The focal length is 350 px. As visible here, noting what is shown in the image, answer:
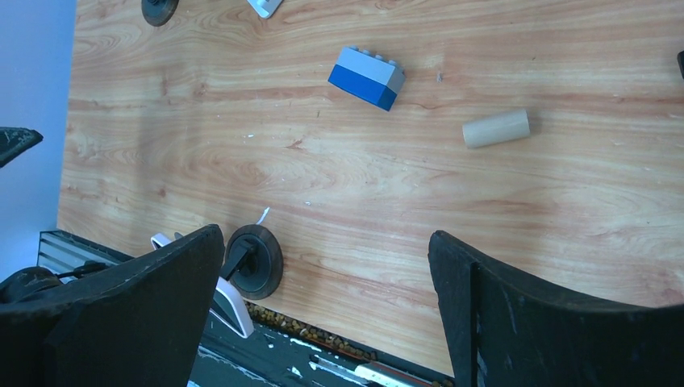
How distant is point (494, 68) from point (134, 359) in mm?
329

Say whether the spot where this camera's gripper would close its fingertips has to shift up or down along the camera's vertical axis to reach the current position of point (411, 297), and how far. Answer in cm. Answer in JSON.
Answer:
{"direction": "down", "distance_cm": 8.6}

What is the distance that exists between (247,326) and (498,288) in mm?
311

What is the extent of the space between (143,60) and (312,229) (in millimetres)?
433

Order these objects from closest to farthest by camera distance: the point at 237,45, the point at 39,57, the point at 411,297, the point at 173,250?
the point at 173,250 → the point at 411,297 → the point at 237,45 → the point at 39,57

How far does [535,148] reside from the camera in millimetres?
289

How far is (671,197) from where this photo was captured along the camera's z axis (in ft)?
0.808

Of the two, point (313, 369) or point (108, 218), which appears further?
point (108, 218)

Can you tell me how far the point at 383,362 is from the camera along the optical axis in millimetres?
364

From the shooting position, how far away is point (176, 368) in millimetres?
107

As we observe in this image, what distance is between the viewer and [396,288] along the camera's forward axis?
13.62 inches

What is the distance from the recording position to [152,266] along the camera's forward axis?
0.097 meters

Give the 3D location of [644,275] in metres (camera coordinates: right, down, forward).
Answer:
(0.225, 0.062, 0.252)

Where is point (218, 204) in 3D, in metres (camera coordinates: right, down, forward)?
(-0.164, 0.018, 0.475)

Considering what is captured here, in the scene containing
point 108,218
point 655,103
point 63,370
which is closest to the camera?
point 63,370

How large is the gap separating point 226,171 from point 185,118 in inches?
4.73

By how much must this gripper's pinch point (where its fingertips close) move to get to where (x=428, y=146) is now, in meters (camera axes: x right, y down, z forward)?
(0.093, -0.062, 0.185)

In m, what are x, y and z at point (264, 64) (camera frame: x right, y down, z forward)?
(-0.094, -0.163, 0.441)

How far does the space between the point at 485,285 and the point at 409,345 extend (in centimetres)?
27.9

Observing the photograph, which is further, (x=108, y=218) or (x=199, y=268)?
(x=108, y=218)

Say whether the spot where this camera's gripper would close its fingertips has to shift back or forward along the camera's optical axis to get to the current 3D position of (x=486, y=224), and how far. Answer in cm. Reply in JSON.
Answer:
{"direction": "forward", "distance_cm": 15.7}

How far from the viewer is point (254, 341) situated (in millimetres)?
436

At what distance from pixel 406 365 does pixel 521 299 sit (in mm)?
315

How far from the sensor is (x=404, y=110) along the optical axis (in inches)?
13.66

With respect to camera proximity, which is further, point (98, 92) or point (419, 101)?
point (98, 92)

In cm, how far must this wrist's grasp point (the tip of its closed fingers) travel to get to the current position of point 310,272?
26.0

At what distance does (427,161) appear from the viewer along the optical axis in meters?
0.334
